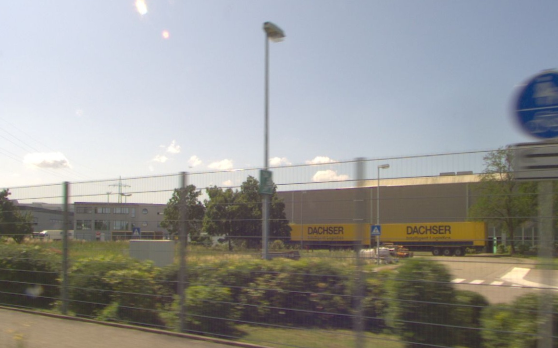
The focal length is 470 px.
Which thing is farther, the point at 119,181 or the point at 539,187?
the point at 119,181

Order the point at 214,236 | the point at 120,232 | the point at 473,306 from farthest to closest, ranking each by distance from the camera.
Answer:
the point at 473,306, the point at 120,232, the point at 214,236

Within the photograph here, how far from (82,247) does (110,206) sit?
2.81ft

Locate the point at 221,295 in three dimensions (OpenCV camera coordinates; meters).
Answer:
(-0.94, 1.92, 7.53)

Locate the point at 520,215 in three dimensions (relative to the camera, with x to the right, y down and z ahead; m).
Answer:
(30.70, 5.18, 60.52)

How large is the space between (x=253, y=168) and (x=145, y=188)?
1.90m

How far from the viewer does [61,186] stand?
7.70 meters

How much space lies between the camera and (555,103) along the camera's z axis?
169 inches

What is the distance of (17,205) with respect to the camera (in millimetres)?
8227

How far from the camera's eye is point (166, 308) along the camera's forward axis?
946cm

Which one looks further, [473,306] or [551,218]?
[551,218]

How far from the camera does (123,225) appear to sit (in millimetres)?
6865

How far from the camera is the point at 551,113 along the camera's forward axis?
169 inches

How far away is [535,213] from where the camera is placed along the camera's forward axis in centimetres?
6698

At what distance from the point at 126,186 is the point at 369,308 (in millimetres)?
4495

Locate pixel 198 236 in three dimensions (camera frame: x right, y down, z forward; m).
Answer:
(-1.06, 0.80, 6.14)

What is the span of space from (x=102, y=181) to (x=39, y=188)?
1580 mm

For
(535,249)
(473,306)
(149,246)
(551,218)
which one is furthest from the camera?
(535,249)

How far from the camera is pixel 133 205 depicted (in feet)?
22.2

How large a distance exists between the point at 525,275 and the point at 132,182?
3123cm

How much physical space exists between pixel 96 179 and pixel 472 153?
5417mm

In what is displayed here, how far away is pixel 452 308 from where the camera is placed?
19.9ft
